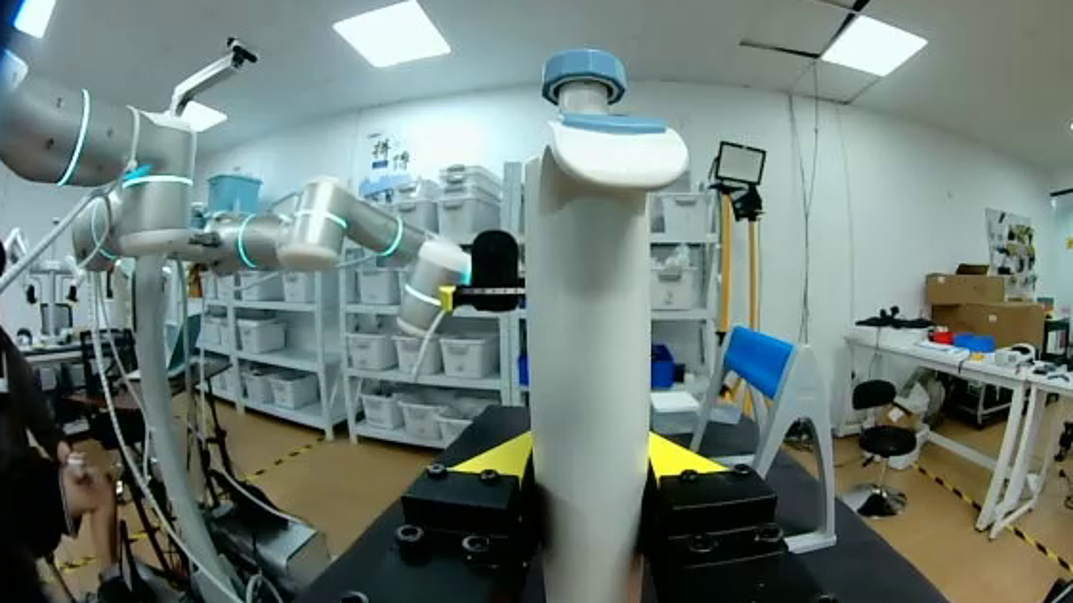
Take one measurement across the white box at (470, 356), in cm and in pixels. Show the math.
Real size: about 33.7 cm
Opposite edges: (441, 356), (497, 356)
Apparent size = 497 - 441 = 56 px
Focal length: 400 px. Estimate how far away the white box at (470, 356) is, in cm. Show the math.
Depth = focal length * real size / apparent size = 400 * 33.7 / 56 = 240.7 cm
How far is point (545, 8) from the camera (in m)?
1.86
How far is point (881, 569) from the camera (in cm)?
29.0
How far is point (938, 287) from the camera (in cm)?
235.9
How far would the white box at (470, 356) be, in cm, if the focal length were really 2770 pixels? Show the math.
Depth = focal length * real size / apparent size = 2770 * 33.7 / 56 = 1666.9 cm
